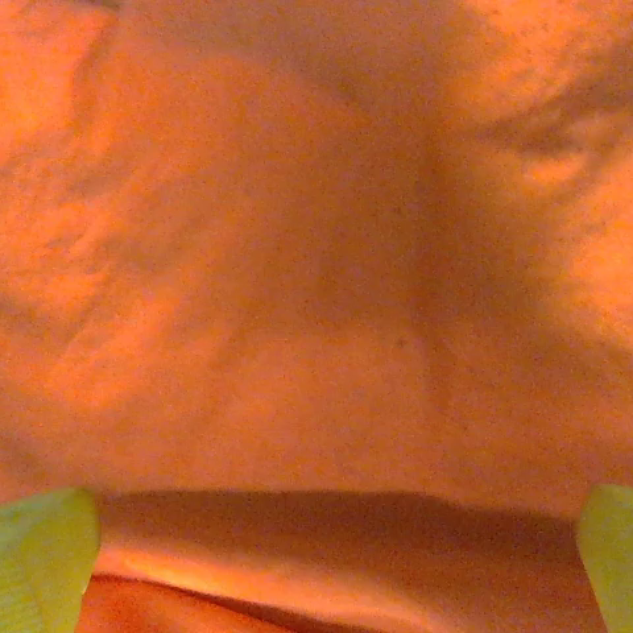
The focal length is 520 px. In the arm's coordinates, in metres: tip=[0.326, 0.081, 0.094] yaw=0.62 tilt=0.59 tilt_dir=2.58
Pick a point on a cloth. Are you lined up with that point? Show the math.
Cloth: at (336, 284)
Where the gripper would land: (396, 444)
Gap right in the image ≈ -0.020 m
Gap up in the image ≈ 0.055 m
Image right, in the arm's axes = (cos(yaw), sin(yaw)) = (cos(0.62), sin(0.62)) = (0.814, 0.581)
Image up, in the arm's axes = (-sin(yaw), cos(yaw)) = (-0.581, 0.814)
Move = gap right × image right + gap up × image up = -0.020 × (0.814, 0.581) + 0.055 × (-0.581, 0.814) = (-0.048, 0.033) m
Target = tip + move = (0.326, 0.081) + (-0.048, 0.033) = (0.278, 0.114) m
Distance to move = √((-0.048)² + 0.033²) = 0.058 m
Lined up (within 0.02 m)? 0.058 ≥ 0.02, so no
